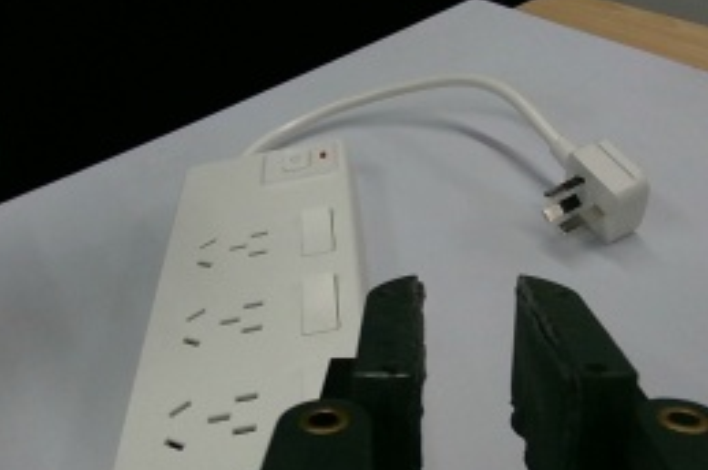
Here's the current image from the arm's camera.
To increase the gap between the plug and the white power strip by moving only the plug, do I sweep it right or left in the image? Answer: right
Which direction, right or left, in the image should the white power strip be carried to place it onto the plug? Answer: right
